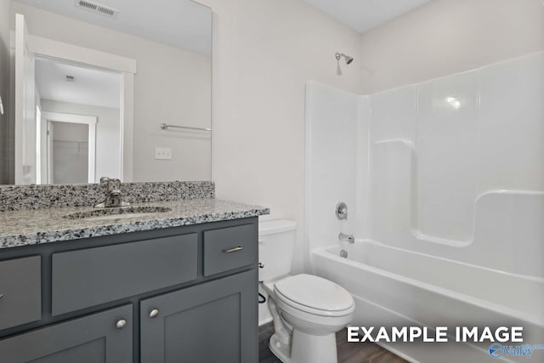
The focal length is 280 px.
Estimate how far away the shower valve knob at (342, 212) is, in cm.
243.2
